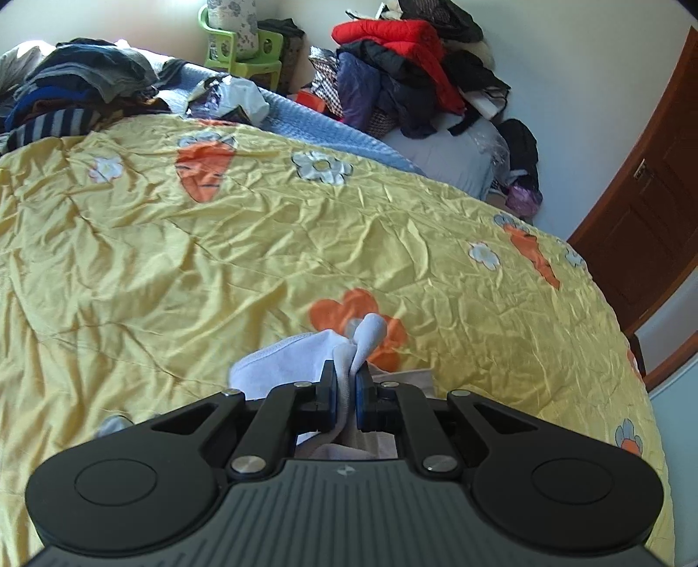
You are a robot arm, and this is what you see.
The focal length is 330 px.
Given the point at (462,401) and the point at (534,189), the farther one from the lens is the point at (534,189).
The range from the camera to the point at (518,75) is 1.335 meters.
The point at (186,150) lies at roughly 0.405 meters from the camera.
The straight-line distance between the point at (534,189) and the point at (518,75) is 0.674 meters.
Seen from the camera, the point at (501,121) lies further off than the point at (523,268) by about 1.017 meters.
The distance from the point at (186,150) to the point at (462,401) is 0.477 meters.
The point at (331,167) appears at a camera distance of 0.496 meters.
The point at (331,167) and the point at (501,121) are 1.547 meters apart.
